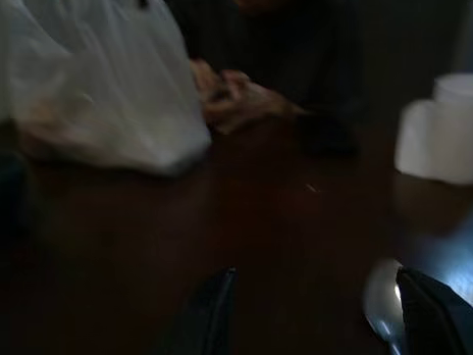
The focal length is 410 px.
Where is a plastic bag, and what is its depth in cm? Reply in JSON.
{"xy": [97, 80], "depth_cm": 45.1}
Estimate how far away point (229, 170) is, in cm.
53.2
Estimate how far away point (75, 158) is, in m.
0.540
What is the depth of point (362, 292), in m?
0.323
